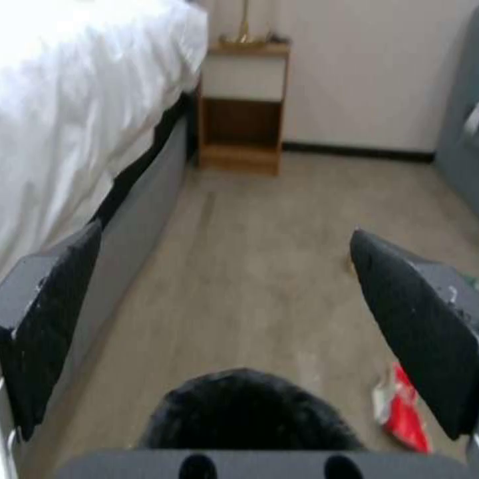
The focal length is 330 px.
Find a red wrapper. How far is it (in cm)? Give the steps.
Position in the image: (403, 412)
Edge pixels: (373, 417), (417, 406)
Apparent span = √((417 - 373)² + (417 - 406)²) = 45 px
Real span ≈ 9.0 cm
Distance from the camera = focal length × real span / apparent span = 330 × 9.0 / 45 = 66.0 cm
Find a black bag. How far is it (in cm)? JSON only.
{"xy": [245, 416], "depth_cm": 39.2}
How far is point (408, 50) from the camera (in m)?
1.58
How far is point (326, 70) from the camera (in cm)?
168.7
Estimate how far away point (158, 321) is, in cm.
87.5
